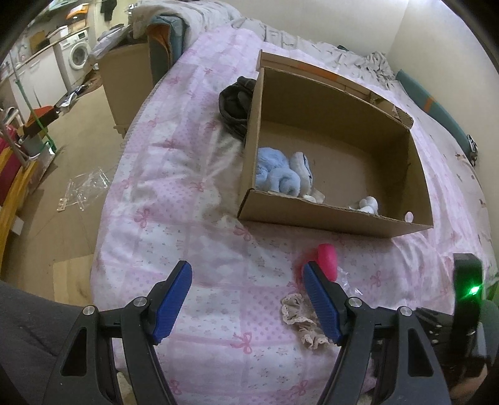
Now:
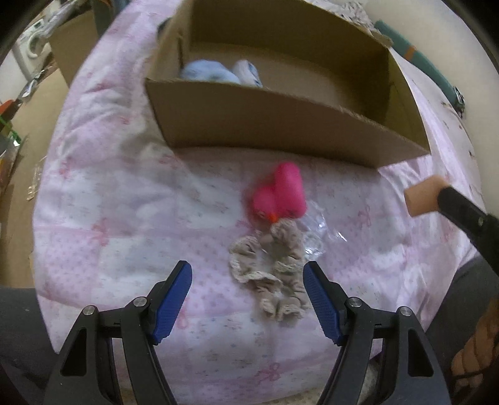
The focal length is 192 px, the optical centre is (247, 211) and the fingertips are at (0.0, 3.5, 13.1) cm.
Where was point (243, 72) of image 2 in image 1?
[300, 167]
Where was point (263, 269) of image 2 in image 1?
[304, 316]
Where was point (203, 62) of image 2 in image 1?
[269, 151]
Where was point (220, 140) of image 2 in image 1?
[280, 222]
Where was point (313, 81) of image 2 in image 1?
[347, 164]
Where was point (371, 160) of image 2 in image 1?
[386, 234]
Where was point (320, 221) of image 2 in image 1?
[344, 282]
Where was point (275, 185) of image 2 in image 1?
[317, 260]
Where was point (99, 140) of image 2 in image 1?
[179, 203]
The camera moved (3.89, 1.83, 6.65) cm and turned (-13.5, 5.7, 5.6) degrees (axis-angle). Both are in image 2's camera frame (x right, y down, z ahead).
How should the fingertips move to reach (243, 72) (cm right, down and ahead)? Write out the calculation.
Match in image 1: (300, 167)
Lens distortion: too large to triangulate
Depth ≈ 14.5 cm
Right of the camera ≈ -0.3 cm
Down from the camera ≈ -13.0 cm
From the fingertips = (right, down, depth) - fingertips = (-0.3, -13.0, 14.5) - (0.0, 3.5, 13.1) = (-0.3, -16.5, 1.4) cm
Between the fingers? no
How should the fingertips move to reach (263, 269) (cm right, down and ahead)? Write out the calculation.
Match in image 1: (304, 316)
Lens distortion: too large to triangulate
Depth ≈ 14.2 cm
Right of the camera ≈ 1.3 cm
Down from the camera ≈ 4.4 cm
From the fingertips = (right, down, depth) - fingertips = (1.3, 4.4, 14.2) - (0.0, 3.5, 13.1) = (1.3, 0.9, 1.1) cm
Between the fingers? maybe
